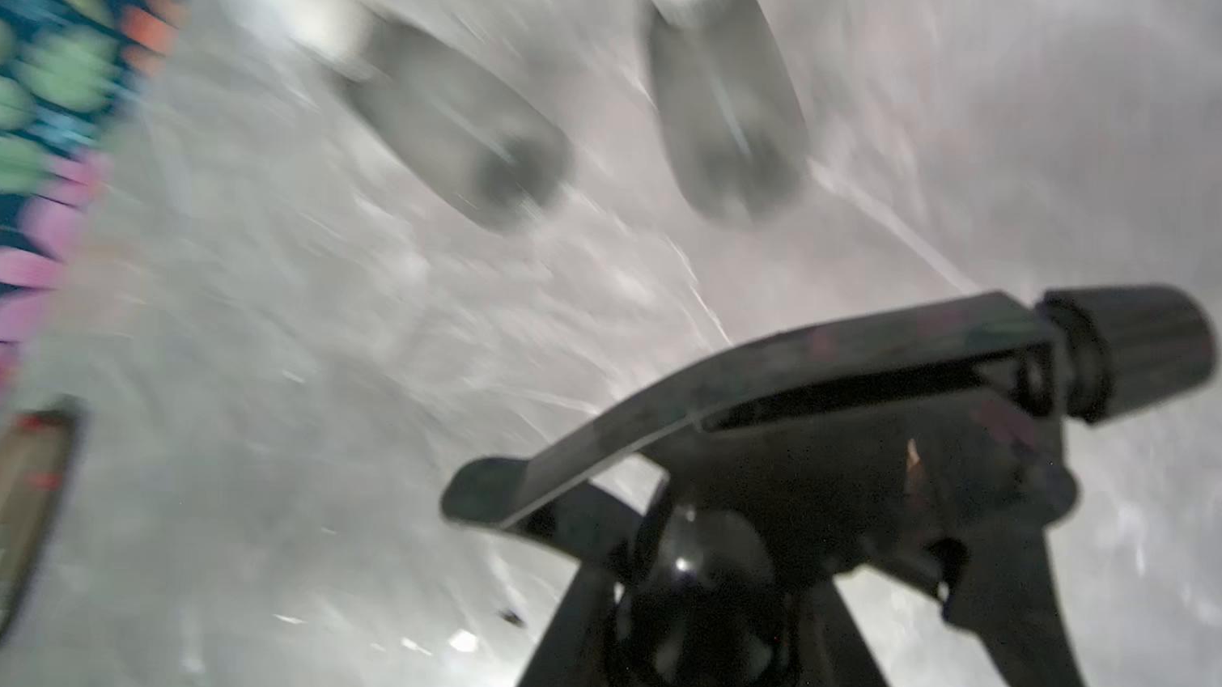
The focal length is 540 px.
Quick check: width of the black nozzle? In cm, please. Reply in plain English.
About 2.4cm.
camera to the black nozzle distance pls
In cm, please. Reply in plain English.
9.0cm or so.
